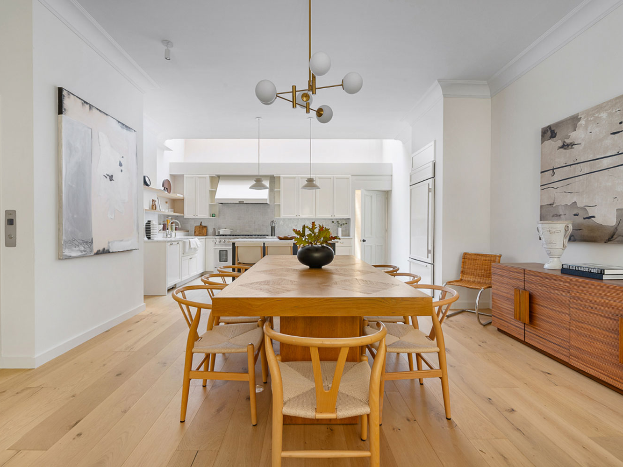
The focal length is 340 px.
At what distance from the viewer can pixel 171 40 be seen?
11.1 ft

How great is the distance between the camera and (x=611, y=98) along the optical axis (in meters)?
2.73

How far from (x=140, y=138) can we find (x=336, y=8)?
281 centimetres

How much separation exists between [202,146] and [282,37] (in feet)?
18.0

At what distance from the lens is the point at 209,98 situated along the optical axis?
4883mm

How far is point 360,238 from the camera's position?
315 inches

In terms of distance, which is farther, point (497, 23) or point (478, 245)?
point (478, 245)

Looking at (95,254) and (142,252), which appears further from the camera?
(142,252)

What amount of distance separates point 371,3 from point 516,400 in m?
3.20

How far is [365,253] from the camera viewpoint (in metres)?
7.98

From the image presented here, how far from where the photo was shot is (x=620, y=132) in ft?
8.57

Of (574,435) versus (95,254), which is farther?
(95,254)

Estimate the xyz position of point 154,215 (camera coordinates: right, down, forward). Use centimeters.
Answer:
(-307, -36, 648)

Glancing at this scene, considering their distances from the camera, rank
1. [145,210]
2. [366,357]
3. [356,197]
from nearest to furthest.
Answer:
[366,357] → [145,210] → [356,197]

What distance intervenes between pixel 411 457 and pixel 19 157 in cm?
324

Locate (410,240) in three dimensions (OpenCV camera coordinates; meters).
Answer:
(1.69, 0.12, 5.78)

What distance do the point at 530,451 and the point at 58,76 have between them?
4.07 m

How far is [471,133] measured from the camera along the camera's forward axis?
4.45 meters

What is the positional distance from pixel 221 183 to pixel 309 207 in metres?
2.20

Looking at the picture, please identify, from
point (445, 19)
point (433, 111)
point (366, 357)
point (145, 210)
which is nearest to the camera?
point (366, 357)

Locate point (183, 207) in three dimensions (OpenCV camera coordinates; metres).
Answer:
(-3.07, -0.63, 7.94)

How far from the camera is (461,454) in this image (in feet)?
5.24

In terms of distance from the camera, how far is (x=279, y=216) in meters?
8.14
